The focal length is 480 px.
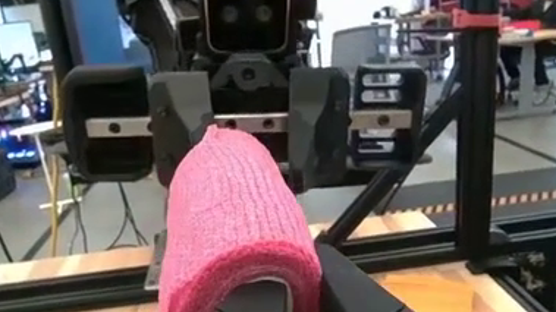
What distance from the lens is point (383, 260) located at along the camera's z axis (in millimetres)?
643

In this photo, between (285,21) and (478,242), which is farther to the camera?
(478,242)

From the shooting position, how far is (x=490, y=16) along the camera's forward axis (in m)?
0.561

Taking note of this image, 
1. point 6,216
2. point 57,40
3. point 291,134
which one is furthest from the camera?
point 6,216

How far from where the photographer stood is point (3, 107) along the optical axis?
3.744 meters

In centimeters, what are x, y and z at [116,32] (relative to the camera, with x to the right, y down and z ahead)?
(-30.7, -23.3, 90.4)

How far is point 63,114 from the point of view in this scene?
261 mm

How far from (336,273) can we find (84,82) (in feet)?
0.707

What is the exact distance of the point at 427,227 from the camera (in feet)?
2.417

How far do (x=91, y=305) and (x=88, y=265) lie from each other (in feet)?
0.410

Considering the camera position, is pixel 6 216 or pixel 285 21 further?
pixel 6 216

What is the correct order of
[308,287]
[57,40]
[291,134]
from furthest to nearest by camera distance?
[57,40] > [291,134] > [308,287]

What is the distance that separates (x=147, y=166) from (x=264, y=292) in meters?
0.207

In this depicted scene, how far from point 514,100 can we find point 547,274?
4.019m

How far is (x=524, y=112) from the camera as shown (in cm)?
416.1

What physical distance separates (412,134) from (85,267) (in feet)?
2.021

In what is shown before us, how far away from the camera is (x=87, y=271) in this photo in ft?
2.328

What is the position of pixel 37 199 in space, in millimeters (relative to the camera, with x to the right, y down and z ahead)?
(-1890, 344, 3613)

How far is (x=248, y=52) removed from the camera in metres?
0.281

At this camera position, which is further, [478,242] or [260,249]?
[478,242]

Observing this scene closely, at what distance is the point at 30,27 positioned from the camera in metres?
4.502

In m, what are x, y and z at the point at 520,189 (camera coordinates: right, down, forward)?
(1.257, 0.179, 2.527)

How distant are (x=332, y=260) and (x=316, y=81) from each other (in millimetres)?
174
